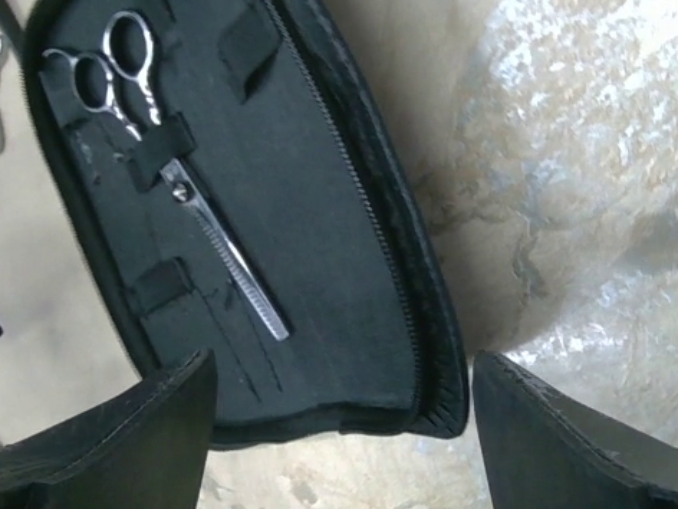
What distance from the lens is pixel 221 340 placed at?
26.7cm

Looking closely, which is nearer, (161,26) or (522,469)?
(522,469)

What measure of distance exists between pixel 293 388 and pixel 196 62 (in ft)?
0.429

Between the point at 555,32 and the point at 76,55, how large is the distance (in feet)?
0.658

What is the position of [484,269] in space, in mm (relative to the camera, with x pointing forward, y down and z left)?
(196, 5, -46)

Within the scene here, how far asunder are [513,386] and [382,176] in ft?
0.233

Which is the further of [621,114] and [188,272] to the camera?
[188,272]

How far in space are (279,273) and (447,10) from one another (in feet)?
0.362

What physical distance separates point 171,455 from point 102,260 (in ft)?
0.663

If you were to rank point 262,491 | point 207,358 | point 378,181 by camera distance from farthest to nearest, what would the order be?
point 262,491 > point 378,181 > point 207,358

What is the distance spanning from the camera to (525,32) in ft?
0.557

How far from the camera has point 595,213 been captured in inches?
6.76

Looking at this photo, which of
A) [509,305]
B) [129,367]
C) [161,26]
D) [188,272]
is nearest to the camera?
[509,305]

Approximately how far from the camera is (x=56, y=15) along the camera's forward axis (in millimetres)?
266

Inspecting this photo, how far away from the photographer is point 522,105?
0.176m

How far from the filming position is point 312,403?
0.807 feet

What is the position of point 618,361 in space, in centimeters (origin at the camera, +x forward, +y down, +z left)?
(17.9, 3.1, -8.1)

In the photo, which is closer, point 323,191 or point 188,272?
point 323,191

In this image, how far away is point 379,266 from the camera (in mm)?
196

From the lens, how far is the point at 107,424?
9.2 cm

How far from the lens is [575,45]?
163 mm

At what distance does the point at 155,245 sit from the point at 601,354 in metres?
0.187

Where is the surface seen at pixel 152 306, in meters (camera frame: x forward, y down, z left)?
(0.286, 0.024, 0.085)
